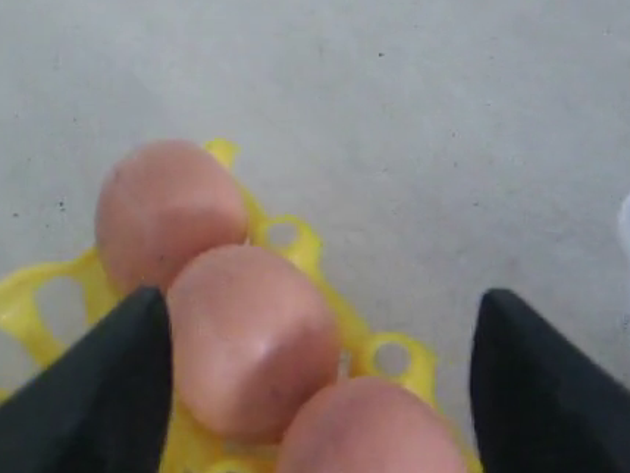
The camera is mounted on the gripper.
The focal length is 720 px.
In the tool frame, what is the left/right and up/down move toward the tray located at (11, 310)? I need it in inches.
left 3.8, down 2.1
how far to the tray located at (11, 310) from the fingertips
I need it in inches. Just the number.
5.6
